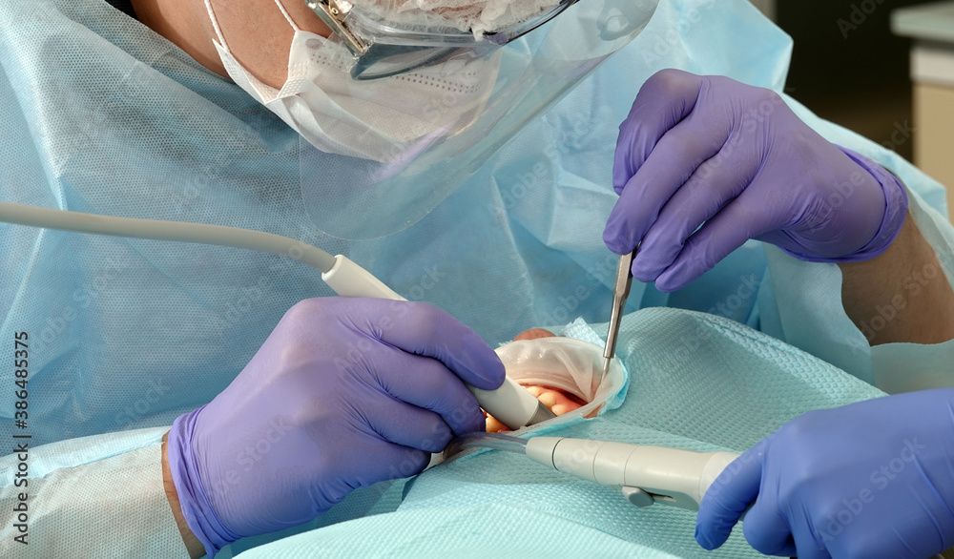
* **the white dental drill handpiece @ (491, 402) distance from lens:** 56.2 centimetres.
